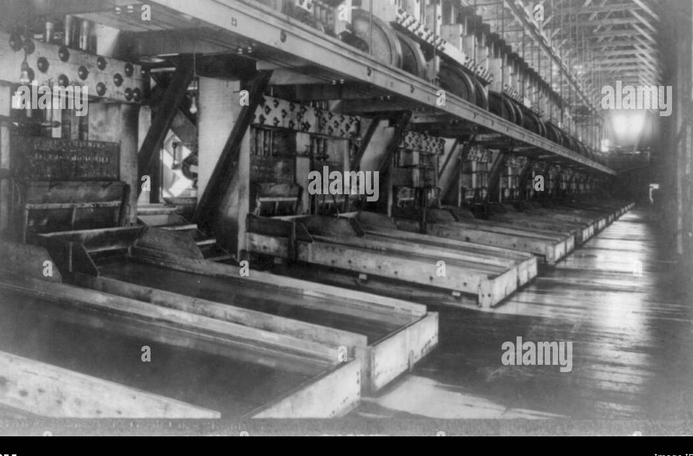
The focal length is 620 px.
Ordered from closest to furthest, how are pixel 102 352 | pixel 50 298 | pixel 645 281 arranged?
pixel 102 352
pixel 50 298
pixel 645 281

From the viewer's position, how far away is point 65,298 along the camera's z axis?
2925 mm

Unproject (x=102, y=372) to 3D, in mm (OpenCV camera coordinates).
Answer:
(-894, 529, 2283)

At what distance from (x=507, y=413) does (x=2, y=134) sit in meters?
2.85

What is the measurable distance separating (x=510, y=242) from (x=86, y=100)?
5.19 metres

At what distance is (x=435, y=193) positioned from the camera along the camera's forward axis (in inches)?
335

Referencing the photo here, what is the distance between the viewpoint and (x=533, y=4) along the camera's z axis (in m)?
12.2

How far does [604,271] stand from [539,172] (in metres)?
8.73

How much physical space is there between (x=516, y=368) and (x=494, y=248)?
3268 mm

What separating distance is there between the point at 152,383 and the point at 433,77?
250 inches

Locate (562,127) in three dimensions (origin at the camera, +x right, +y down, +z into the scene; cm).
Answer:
(661, -307, 1892)

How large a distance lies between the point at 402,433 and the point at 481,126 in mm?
5688

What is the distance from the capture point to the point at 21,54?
3194 mm

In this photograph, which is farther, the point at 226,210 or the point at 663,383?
the point at 226,210

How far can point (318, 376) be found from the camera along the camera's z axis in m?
2.30

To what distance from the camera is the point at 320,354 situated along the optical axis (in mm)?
2574

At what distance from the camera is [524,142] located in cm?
968

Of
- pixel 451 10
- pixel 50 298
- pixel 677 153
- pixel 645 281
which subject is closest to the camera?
pixel 50 298

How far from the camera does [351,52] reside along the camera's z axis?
4.14m

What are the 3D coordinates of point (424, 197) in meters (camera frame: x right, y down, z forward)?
(1.03, -0.41, 8.18)

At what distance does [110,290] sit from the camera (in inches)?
122

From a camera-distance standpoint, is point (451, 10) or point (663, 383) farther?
point (451, 10)

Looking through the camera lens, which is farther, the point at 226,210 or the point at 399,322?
the point at 226,210
